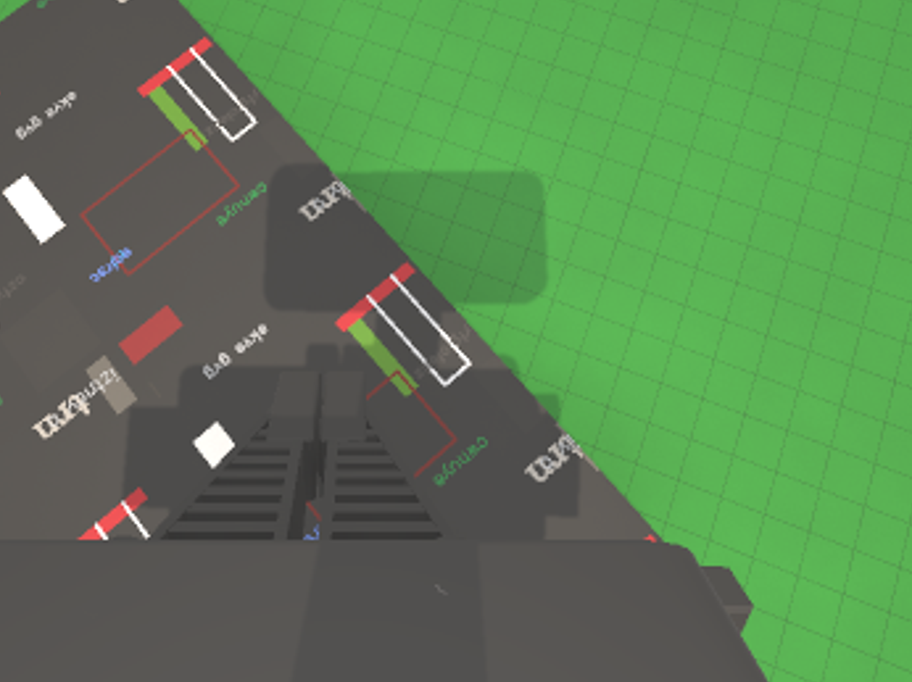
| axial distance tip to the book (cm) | 4.1 |
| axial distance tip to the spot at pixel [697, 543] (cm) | 1.3 |
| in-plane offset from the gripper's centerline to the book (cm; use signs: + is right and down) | -6.1, -0.2 |
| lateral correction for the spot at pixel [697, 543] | right |
